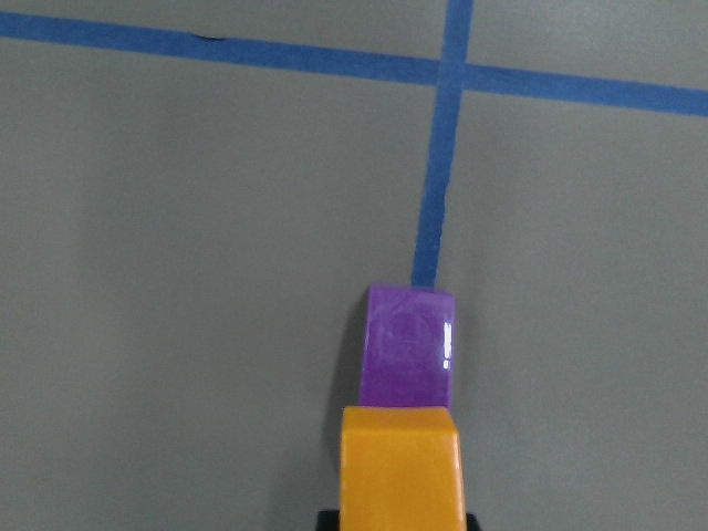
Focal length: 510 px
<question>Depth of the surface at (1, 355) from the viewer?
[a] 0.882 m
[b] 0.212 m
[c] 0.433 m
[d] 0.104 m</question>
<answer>b</answer>
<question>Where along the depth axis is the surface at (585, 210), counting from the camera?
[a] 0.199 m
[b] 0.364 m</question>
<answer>a</answer>
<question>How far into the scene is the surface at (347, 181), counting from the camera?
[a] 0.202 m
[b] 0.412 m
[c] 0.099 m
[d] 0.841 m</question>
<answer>a</answer>
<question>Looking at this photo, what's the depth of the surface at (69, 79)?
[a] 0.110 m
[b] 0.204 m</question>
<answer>b</answer>
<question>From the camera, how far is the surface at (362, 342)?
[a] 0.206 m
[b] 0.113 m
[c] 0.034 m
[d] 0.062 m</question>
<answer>a</answer>
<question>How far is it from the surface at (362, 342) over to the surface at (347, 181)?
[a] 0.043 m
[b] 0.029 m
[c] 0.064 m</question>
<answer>c</answer>
